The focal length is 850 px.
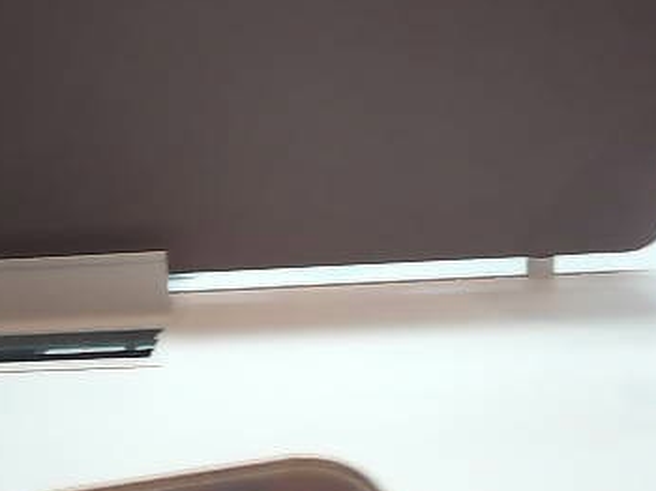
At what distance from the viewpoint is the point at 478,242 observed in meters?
0.747

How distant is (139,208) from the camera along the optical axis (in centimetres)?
73.1

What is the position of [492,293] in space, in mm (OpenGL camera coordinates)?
(136, -40, -733)

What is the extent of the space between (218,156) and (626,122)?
1.083ft

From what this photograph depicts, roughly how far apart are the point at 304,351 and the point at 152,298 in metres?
0.158

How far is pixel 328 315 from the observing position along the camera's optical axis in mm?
699

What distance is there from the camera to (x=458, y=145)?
28.17 inches

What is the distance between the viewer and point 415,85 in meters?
0.697

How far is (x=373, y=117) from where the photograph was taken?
70.6 centimetres

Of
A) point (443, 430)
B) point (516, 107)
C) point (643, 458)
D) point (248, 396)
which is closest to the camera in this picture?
point (643, 458)

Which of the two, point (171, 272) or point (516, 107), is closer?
point (516, 107)

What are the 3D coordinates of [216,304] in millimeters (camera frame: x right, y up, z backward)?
(-97, -52, -739)

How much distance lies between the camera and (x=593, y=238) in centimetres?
74.7

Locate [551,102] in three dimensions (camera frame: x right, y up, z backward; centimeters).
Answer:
(17.7, 11.4, -70.4)

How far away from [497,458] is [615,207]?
1.054 feet

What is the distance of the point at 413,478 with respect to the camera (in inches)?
18.70

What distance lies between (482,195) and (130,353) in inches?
12.56

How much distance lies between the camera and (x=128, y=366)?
624mm

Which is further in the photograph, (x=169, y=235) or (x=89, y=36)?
(x=169, y=235)

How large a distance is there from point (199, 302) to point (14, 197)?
18.8cm

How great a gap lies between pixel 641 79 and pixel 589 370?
0.249m

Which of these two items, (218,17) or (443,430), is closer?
(443,430)

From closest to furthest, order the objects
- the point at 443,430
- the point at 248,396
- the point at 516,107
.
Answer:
1. the point at 443,430
2. the point at 248,396
3. the point at 516,107
